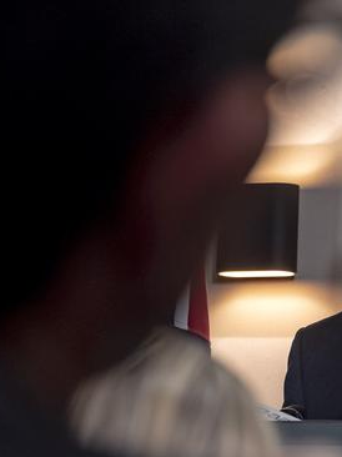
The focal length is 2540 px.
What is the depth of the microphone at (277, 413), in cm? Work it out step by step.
Edge pixels: (260, 412), (300, 418)
Physical size across the line of sight ≈ 3.5 cm
Apparent size = √((300 - 260)² + (418 - 412)²) = 40 px
Depth = focal length × physical size / apparent size = 2540 × 3.5 / 40 = 222.2 cm
